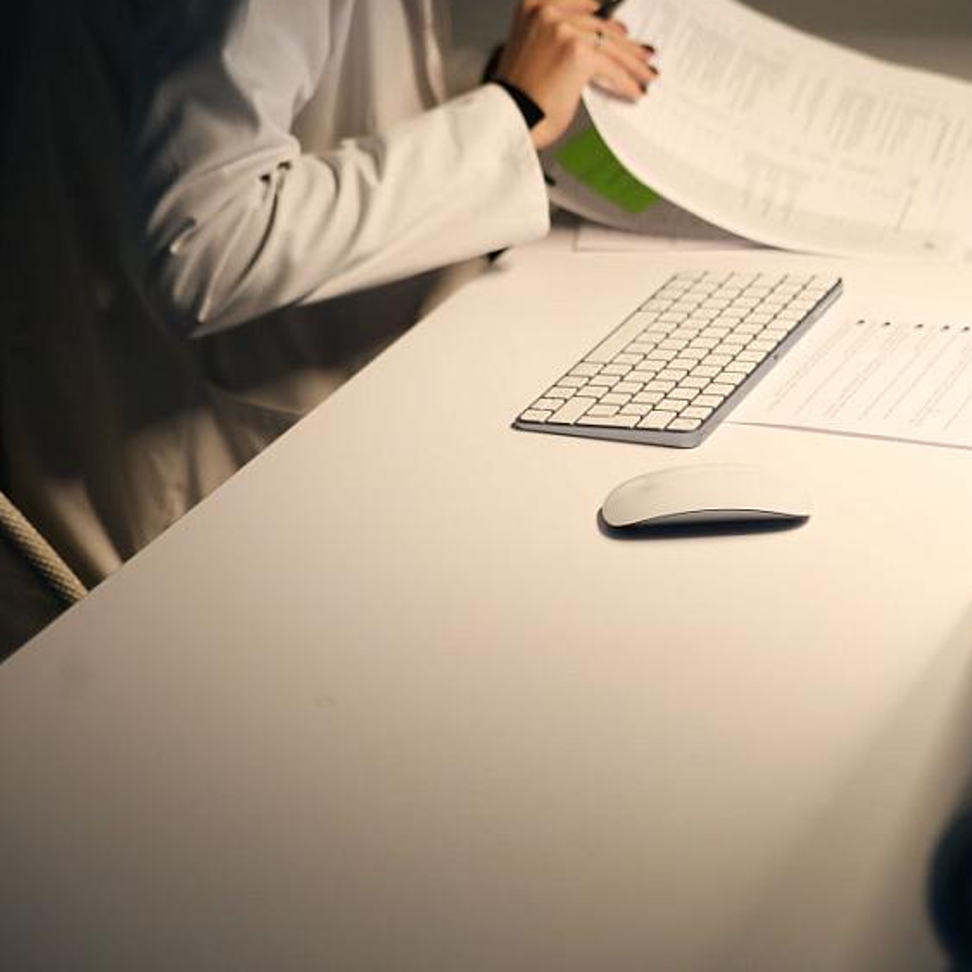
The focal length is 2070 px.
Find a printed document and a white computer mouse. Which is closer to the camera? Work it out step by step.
Printed document: at (938, 377), depth ≈ 121.5 cm
White computer mouse: at (705, 498), depth ≈ 106.4 cm
Depths: 106.4 < 121.5
Closer: white computer mouse
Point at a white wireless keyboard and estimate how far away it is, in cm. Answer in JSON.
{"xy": [681, 358], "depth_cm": 124.5}
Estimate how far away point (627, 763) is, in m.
0.924
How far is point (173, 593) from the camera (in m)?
1.054
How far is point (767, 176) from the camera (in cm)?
145.4
